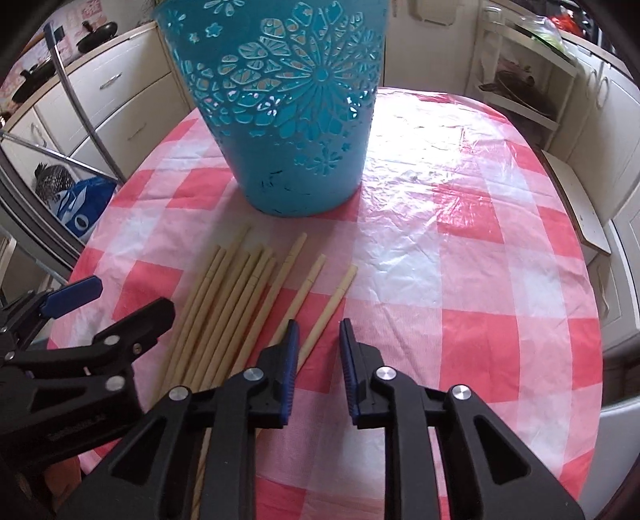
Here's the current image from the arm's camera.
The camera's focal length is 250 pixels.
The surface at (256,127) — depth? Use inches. Roughly 4 inches.
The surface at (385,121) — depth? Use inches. Roughly 9 inches.
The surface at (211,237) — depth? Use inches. Roughly 7 inches.
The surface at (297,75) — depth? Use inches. Roughly 3 inches.
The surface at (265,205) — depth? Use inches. Roughly 6 inches.
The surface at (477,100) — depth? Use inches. Roughly 26 inches.
